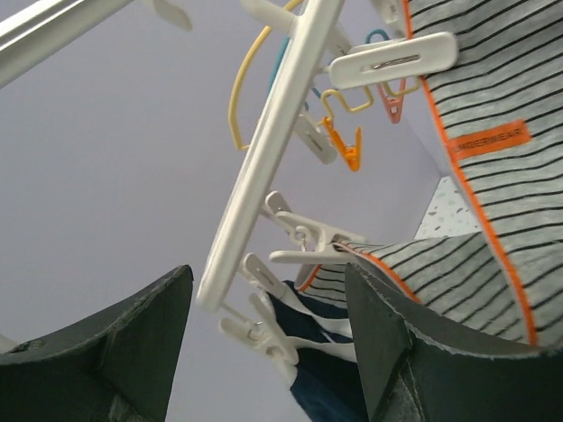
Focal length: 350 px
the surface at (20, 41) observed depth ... 164 mm
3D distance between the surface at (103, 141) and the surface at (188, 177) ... 116 mm
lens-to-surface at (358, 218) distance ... 681 mm
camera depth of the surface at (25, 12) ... 167 mm
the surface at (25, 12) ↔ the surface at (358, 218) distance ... 590 mm
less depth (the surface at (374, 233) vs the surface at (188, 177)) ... the surface at (188, 177)
